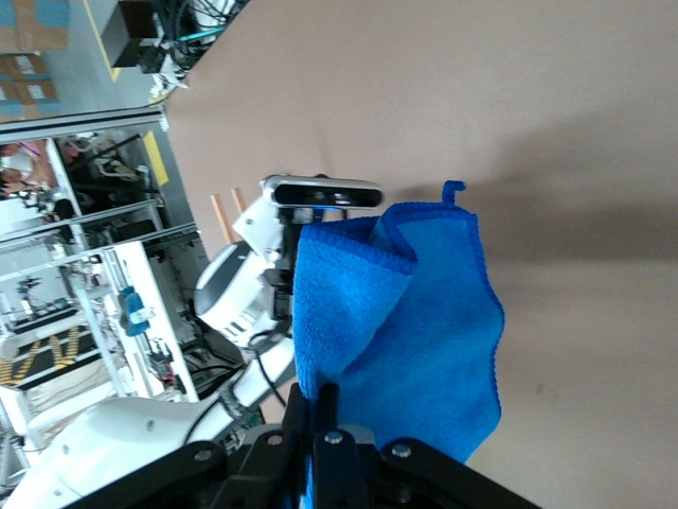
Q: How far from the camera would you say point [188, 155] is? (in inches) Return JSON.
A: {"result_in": 46.9}
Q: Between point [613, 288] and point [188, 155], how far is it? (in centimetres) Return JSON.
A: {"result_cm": 111.0}
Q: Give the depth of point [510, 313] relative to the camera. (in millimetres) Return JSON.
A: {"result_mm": 526}
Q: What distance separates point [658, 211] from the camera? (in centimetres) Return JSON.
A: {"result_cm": 37.4}
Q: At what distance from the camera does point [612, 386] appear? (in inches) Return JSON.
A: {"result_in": 17.9}
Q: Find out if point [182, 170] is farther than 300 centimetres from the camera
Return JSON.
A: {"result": false}
